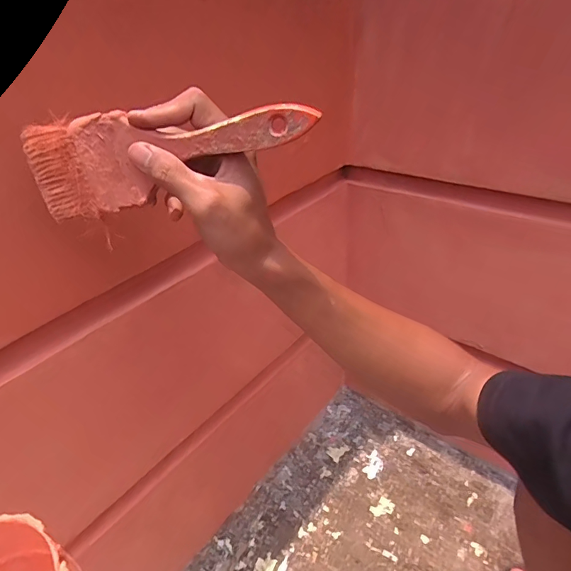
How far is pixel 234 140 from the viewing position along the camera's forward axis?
269mm

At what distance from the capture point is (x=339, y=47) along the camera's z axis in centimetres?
64.6

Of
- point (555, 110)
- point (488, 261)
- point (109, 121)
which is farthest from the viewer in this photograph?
point (488, 261)

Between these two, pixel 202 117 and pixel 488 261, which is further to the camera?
pixel 488 261

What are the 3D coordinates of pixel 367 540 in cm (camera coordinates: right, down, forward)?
(14.7, 46.0, 74.9)

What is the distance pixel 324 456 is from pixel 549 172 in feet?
2.221

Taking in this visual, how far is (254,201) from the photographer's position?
288mm

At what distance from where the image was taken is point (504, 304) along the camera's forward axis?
65.3 cm

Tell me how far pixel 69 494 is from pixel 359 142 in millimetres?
717

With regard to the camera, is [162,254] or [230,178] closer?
[230,178]

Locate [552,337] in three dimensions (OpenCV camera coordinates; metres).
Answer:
(0.407, 0.079, 0.633)

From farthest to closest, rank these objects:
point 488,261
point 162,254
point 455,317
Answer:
point 455,317
point 488,261
point 162,254

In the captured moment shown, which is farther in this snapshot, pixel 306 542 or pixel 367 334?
pixel 306 542

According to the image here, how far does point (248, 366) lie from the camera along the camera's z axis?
680mm

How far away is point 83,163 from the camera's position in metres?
0.285

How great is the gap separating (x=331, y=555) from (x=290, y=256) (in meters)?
0.655

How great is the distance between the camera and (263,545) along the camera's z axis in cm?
75.2

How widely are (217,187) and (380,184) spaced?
478 mm

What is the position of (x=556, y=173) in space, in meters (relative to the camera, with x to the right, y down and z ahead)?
(0.317, -0.131, 0.486)

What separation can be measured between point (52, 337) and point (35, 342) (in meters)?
0.015

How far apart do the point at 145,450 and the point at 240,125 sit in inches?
20.02

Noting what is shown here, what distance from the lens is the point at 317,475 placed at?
2.804ft

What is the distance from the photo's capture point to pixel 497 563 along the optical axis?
704mm
